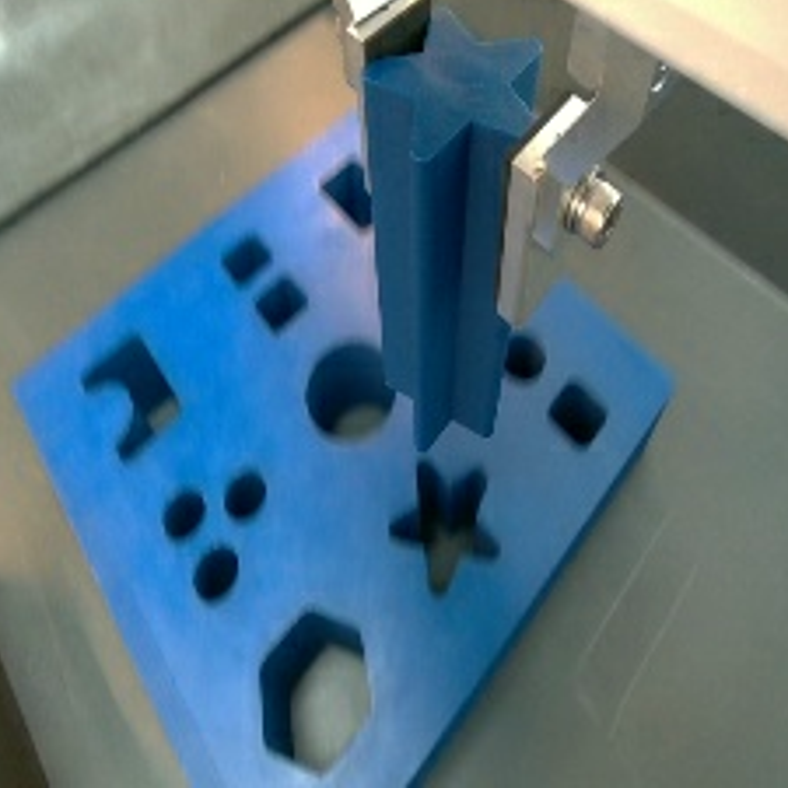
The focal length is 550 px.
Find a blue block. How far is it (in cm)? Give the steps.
Position in the image: (225, 467)
Endpoints: (98, 315), (513, 638)
Apparent size = sqrt((513 - 98)^2 + (638 - 315)^2) = 526 px
Physical size: about 23.5 cm
Depth = focal length * physical size / apparent size = 550 * 23.5 / 526 = 24.6 cm
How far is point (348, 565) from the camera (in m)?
0.22
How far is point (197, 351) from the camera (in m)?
0.27
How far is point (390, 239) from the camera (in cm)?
14.3
